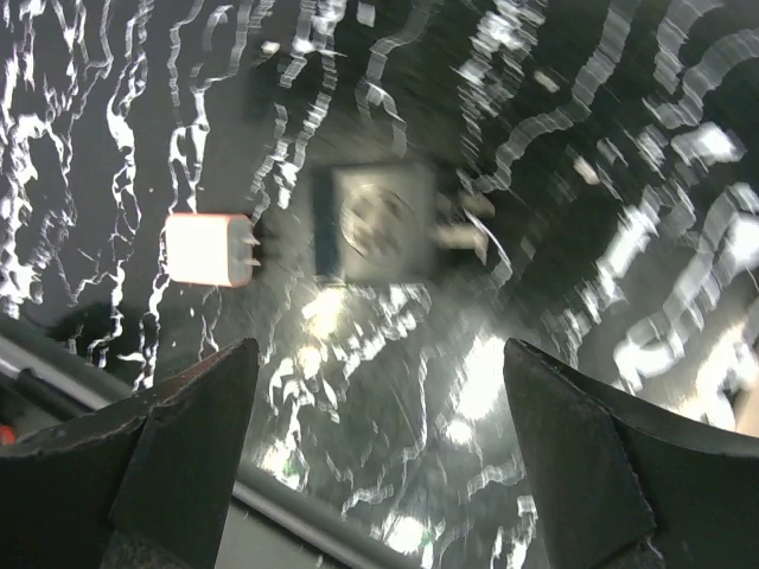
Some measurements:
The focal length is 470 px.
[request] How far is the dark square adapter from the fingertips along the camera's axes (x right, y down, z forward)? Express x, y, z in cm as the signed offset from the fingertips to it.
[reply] -0.1, -5.9, 11.7
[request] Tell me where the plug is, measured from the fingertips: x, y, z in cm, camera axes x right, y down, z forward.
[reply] -10.1, -4.3, 12.2
